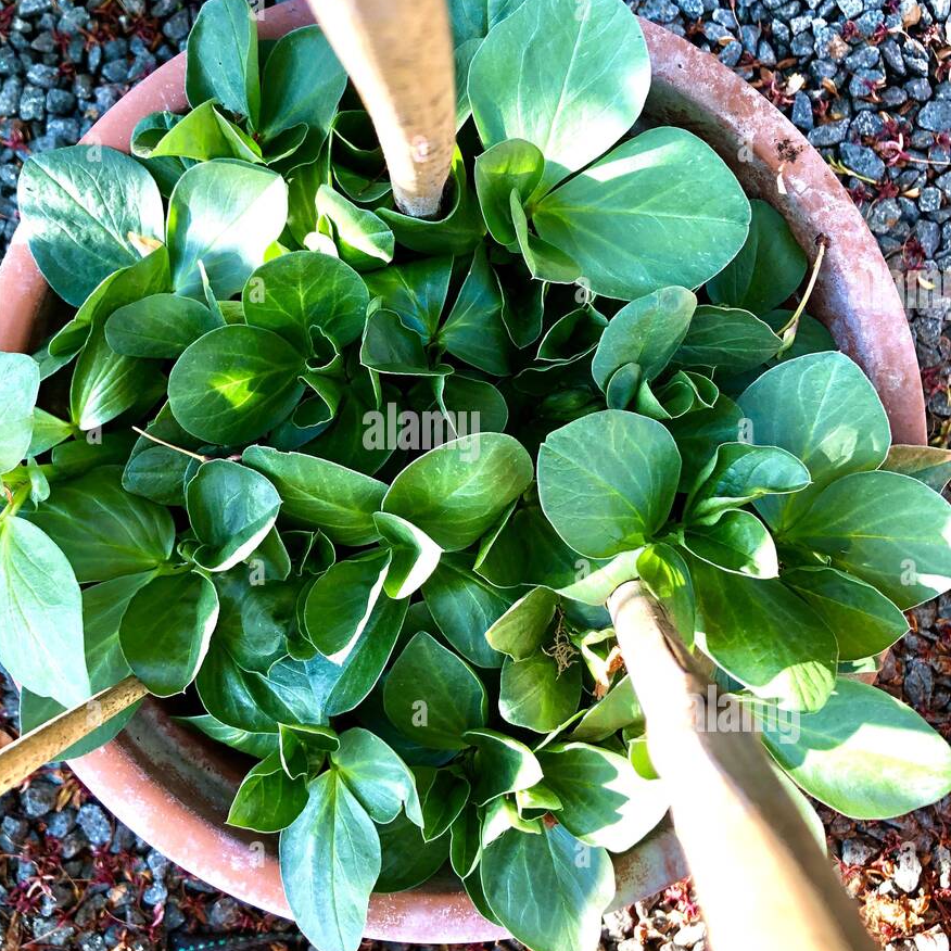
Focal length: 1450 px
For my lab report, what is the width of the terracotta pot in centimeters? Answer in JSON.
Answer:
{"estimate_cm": 36.9}
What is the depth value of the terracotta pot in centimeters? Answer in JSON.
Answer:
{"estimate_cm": 57.5}
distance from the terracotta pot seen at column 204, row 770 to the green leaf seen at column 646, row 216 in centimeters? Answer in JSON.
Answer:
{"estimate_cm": 27.4}
